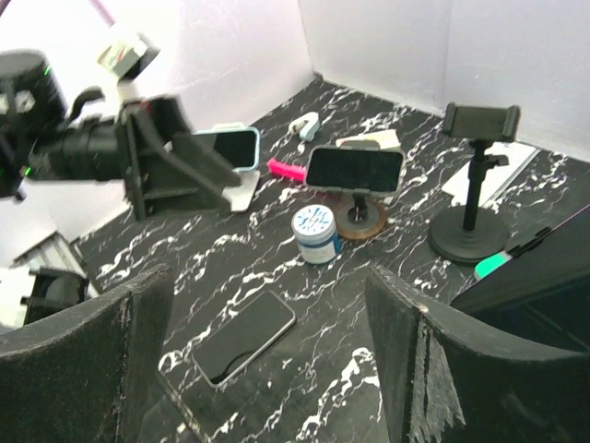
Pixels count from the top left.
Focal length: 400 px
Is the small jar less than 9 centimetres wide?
yep
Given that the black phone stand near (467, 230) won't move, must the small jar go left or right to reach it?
right
